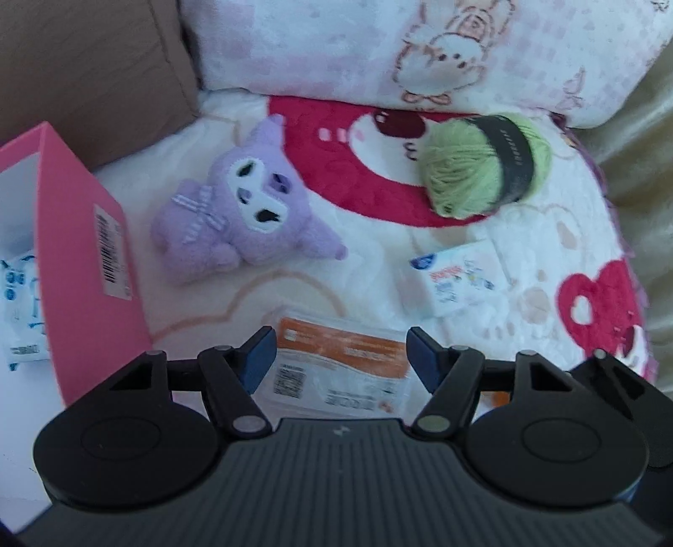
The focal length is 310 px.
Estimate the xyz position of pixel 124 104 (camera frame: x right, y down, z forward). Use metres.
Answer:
(-0.136, -0.097, 0.146)

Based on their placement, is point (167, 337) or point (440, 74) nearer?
point (167, 337)

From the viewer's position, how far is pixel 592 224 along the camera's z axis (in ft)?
0.93

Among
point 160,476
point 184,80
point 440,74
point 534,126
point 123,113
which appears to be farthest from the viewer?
point 440,74

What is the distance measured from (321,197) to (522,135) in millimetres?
162

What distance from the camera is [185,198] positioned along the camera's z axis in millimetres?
165

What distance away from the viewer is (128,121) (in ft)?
0.53

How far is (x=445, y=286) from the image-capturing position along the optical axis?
20.2cm

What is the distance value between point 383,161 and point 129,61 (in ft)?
0.65

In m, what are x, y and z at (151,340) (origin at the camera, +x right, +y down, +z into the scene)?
(-0.119, 0.052, 0.170)

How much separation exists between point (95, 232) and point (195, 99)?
0.13 m

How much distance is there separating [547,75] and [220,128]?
0.34 metres

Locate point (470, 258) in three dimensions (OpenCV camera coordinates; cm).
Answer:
(9.6, 0.1, 21.4)

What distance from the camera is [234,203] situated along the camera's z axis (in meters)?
0.17

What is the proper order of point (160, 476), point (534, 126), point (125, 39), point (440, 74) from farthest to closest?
point (440, 74) → point (534, 126) → point (125, 39) → point (160, 476)

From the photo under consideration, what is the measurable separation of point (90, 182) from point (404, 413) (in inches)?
9.42

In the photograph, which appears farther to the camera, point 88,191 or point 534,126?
point 534,126

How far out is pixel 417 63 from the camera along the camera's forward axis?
209 millimetres

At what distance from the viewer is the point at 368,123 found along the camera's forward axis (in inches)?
9.57

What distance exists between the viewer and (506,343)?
22.3 centimetres

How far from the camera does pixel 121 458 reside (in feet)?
0.14

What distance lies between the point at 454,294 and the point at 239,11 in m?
0.23

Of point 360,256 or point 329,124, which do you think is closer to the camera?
point 360,256
